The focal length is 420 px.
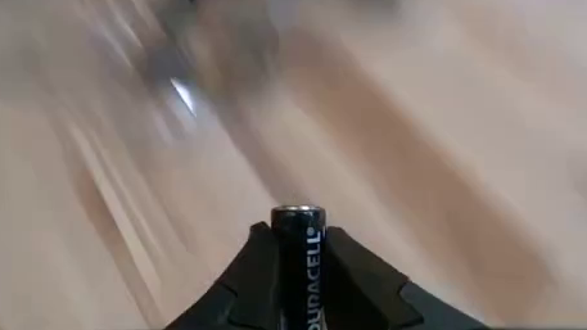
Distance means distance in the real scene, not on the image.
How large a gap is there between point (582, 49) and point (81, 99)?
0.293m

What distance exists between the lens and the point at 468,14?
0.236 m

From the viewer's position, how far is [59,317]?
0.227 metres

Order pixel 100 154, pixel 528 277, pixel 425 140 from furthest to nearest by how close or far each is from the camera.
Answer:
pixel 100 154, pixel 425 140, pixel 528 277

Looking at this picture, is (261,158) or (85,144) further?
(85,144)

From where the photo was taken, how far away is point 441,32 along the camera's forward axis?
0.774ft

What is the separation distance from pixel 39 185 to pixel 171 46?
4.93 inches

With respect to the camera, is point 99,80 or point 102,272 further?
point 99,80

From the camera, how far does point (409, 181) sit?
0.213 m

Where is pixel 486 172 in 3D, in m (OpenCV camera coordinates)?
(0.092, 0.004, 0.207)

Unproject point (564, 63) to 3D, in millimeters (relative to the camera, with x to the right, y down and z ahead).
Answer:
(134, -50, 217)

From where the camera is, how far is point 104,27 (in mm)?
291

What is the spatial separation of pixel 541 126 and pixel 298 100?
0.401ft

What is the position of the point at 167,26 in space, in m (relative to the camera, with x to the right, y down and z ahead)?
(-0.086, -0.094, 0.279)

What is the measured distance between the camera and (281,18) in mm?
261

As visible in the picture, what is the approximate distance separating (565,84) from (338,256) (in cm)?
18.6

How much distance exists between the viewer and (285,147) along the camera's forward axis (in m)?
0.233

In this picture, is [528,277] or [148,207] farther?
[148,207]

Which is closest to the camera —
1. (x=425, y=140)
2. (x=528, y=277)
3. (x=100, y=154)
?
(x=528, y=277)

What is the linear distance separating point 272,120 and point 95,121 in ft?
0.397

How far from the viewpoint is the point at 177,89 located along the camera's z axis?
0.854ft

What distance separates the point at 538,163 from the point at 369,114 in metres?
0.083

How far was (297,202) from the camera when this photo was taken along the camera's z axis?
221 millimetres
